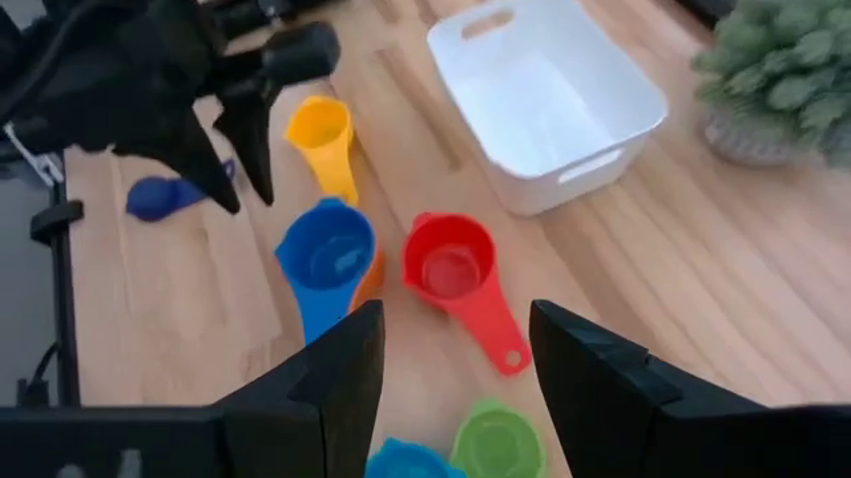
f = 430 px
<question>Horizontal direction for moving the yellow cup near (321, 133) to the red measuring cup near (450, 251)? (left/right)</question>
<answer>right</answer>
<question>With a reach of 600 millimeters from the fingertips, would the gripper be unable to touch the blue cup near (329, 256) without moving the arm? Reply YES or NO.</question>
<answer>NO</answer>
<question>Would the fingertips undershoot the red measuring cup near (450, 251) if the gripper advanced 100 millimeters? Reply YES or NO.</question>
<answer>YES</answer>
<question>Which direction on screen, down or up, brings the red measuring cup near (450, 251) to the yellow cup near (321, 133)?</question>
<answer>up</answer>
